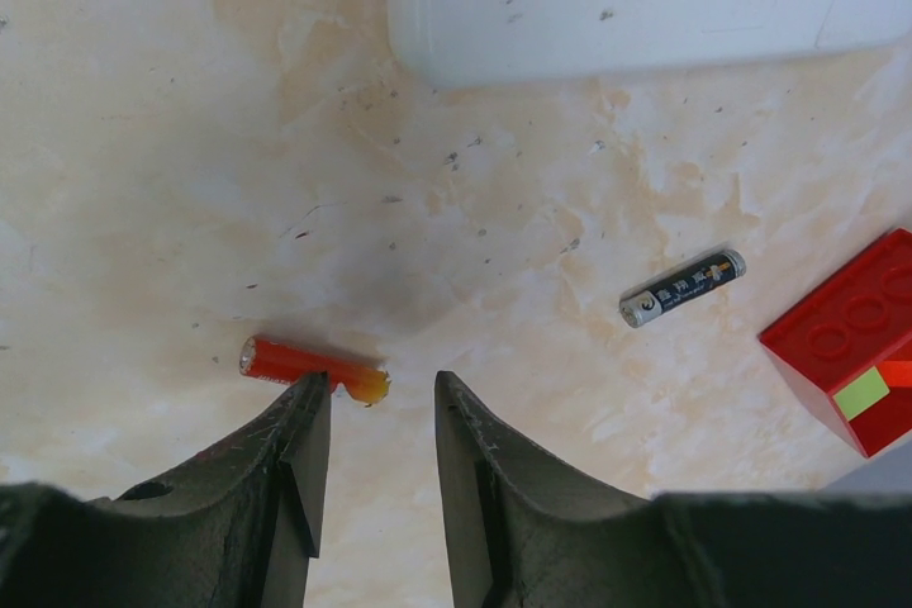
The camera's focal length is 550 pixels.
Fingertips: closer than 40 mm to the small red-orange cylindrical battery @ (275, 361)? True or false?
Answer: True.
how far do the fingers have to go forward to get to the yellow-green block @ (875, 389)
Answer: Around 1.8 in.
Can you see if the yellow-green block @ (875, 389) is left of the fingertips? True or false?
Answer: False.
